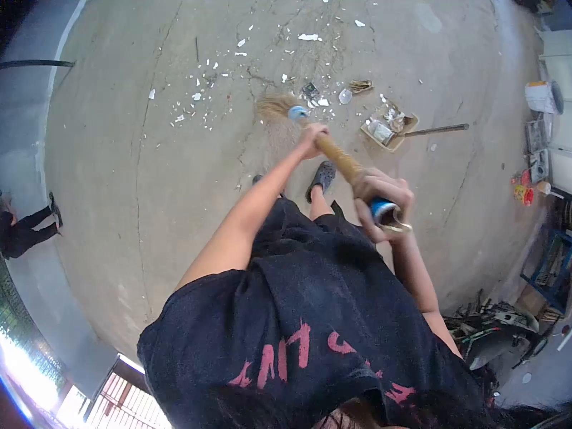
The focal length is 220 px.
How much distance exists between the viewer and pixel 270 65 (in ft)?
3.29

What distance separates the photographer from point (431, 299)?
283 mm

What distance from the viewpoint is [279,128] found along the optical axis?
112.2cm

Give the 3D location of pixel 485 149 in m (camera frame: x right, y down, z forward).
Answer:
(1.394, -0.460, 1.017)

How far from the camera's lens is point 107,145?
1.19 metres

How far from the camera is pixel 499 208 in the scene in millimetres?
1179

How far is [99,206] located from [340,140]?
6.286 ft

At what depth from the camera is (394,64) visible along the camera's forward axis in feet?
3.03

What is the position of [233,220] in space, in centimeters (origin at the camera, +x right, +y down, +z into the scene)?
(-8.2, 1.0, 34.1)

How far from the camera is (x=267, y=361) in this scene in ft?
0.44

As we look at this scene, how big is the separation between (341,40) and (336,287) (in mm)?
1278

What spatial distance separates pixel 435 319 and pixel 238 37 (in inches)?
58.23

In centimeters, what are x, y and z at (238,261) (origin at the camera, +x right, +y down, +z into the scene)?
(-5.9, 5.8, 26.5)

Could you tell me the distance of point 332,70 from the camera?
3.253ft

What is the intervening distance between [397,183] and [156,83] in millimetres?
1497

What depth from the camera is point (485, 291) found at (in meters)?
1.34
